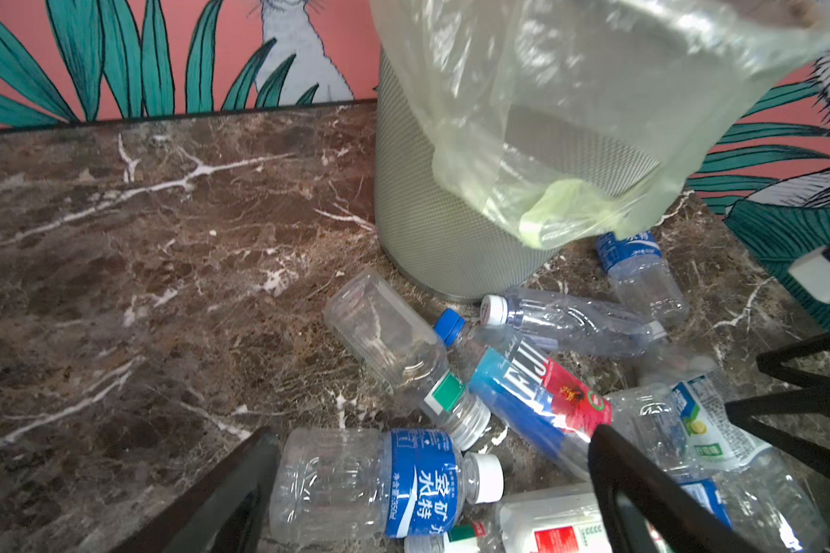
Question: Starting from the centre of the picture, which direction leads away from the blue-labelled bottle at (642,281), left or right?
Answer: left

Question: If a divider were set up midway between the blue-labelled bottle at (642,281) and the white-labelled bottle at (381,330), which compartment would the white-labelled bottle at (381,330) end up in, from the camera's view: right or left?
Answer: left

